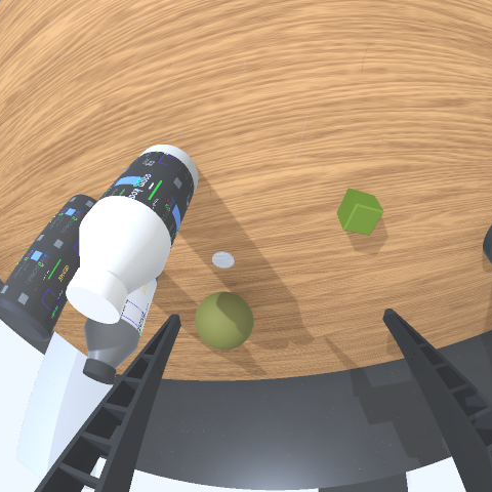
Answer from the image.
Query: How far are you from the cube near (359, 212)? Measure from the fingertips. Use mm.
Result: 114 millimetres.
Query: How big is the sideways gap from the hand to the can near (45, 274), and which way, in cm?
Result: Left 16.7 centimetres.
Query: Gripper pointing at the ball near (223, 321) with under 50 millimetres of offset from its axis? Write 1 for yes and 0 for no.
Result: 0
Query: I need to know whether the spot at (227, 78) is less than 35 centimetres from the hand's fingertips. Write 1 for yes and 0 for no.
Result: 1
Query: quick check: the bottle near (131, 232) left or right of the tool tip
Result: Left.
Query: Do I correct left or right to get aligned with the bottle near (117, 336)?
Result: Left.
